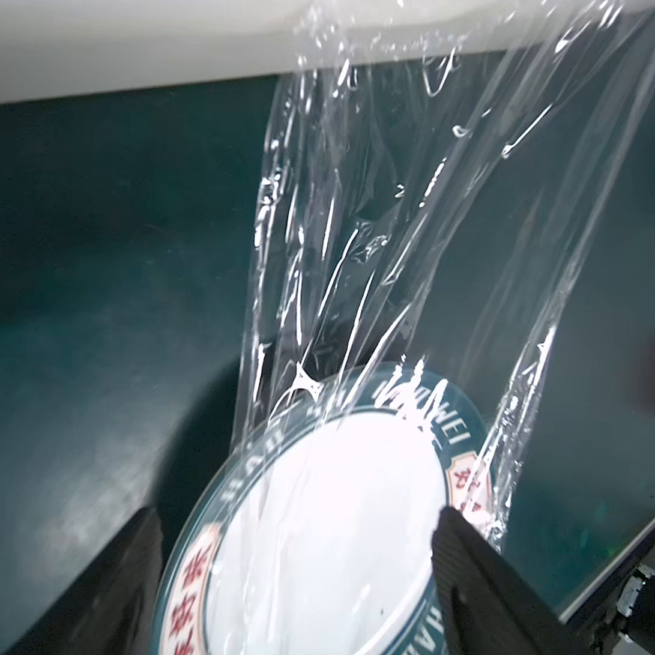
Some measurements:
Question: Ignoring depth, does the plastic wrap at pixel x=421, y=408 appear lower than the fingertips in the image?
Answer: No.

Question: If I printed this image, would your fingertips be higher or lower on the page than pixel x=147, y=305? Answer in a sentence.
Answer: The fingertips are lower in the image.

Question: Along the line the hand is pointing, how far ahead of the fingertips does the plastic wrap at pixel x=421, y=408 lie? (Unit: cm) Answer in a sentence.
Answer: The approach depth from the fingertips to the plastic wrap at pixel x=421, y=408 is about 10.6 centimetres.

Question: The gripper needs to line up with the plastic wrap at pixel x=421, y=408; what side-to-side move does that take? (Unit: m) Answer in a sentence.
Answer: The lateral move that lines the hand up with the plastic wrap at pixel x=421, y=408 is 0.064 metres to the right.

